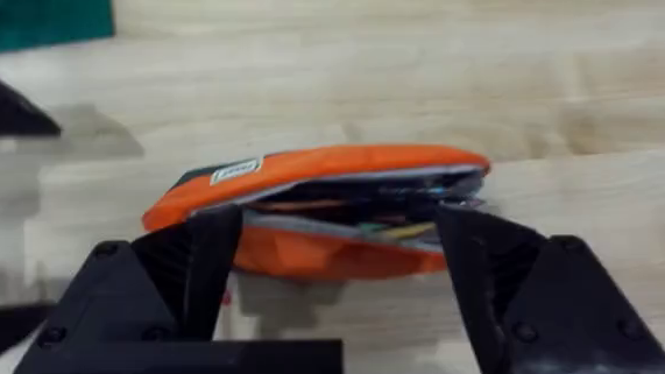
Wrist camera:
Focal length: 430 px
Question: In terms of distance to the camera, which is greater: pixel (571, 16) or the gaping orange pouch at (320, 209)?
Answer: Pixel (571, 16), it's more distant.

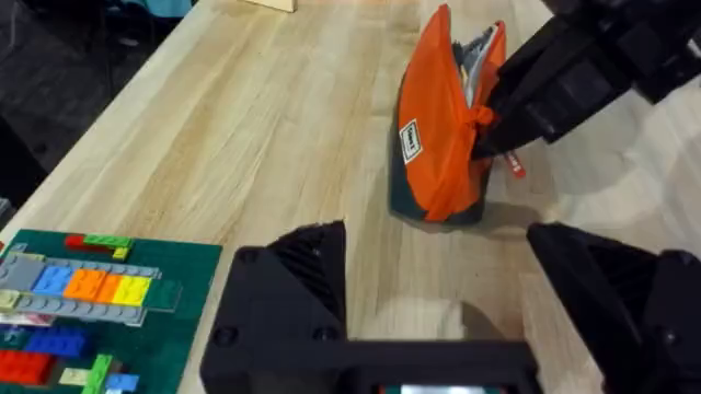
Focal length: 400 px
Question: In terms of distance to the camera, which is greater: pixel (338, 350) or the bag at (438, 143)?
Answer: The bag at (438, 143), it's more distant.

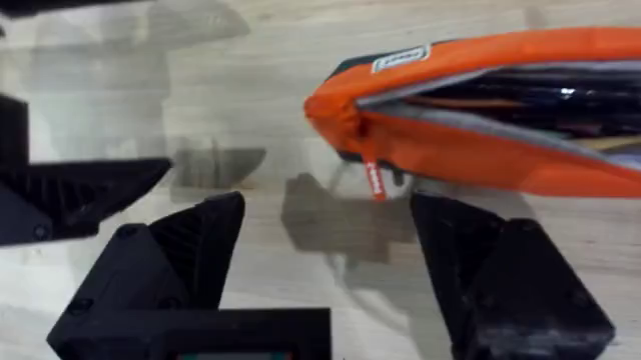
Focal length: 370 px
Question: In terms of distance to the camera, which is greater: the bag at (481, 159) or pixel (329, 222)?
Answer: Pixel (329, 222), it's more distant.

